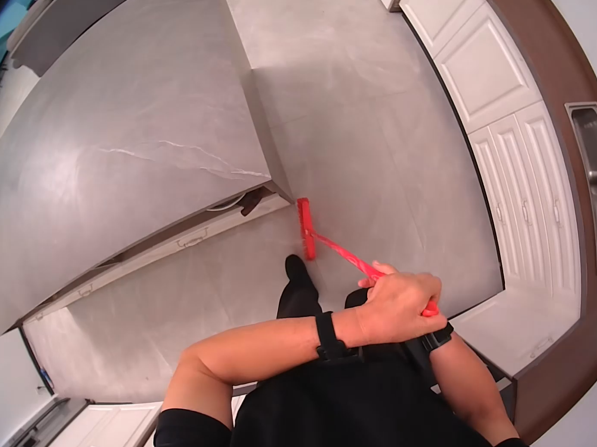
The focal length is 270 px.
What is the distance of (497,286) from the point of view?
1.350 metres

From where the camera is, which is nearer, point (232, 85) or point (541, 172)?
point (232, 85)

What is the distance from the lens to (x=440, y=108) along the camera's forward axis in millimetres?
1375

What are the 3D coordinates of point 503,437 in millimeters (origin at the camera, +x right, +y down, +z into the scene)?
(262, 291, 182)

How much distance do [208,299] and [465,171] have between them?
172.3cm

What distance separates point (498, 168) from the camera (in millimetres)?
1087

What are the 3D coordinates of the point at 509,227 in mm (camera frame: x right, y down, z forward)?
(1158, 6, 1129)

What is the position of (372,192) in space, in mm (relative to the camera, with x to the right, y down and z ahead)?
(395, -172, 1394)

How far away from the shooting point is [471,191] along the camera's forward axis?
1375 millimetres

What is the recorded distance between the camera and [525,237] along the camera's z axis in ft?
3.304

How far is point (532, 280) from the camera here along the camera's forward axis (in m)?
0.986

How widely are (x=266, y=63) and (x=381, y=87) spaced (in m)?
0.730

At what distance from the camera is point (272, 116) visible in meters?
1.435

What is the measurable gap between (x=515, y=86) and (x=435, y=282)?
1113 millimetres

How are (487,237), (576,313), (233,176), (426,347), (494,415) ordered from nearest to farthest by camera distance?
(494,415)
(426,347)
(233,176)
(576,313)
(487,237)

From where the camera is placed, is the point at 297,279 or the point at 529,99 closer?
the point at 529,99

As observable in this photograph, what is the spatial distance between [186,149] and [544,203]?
1.390 meters

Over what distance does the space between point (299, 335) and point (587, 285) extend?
124.6 cm

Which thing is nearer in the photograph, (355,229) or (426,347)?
(426,347)

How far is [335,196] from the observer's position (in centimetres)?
139.6

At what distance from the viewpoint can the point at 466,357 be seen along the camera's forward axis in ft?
1.124

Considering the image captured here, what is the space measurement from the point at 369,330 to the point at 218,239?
1278mm

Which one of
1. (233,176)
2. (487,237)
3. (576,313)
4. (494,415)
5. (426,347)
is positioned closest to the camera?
(494,415)
